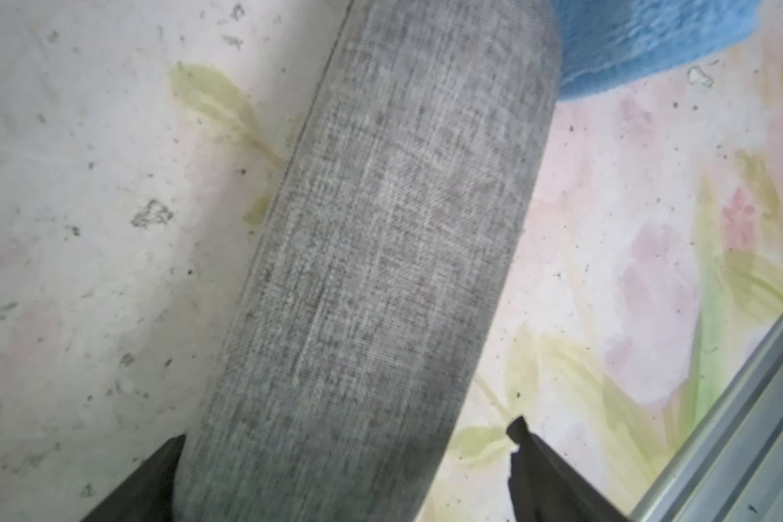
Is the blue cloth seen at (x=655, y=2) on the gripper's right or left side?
It's right for the blue cloth seen at (x=655, y=2).

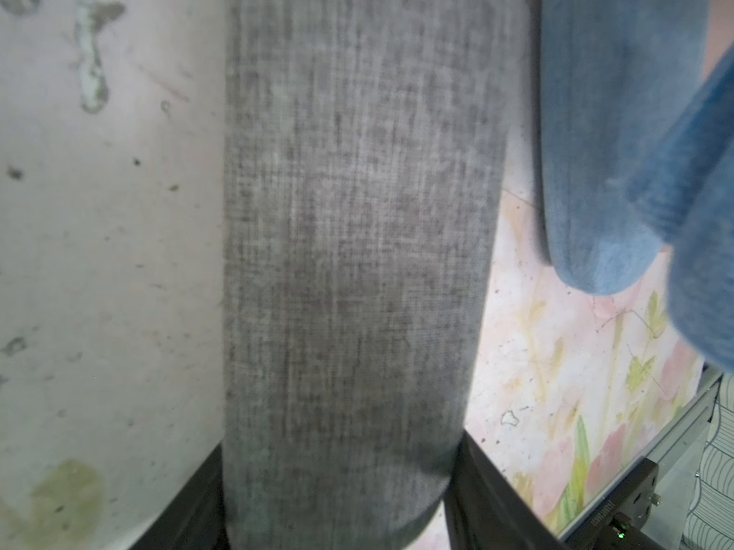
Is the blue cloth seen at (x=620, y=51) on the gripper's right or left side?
It's right for the blue cloth seen at (x=620, y=51).

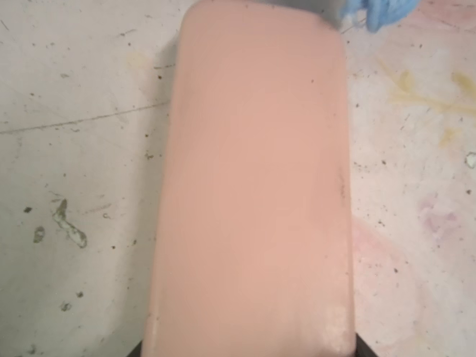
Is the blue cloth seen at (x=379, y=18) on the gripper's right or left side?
It's right for the blue cloth seen at (x=379, y=18).

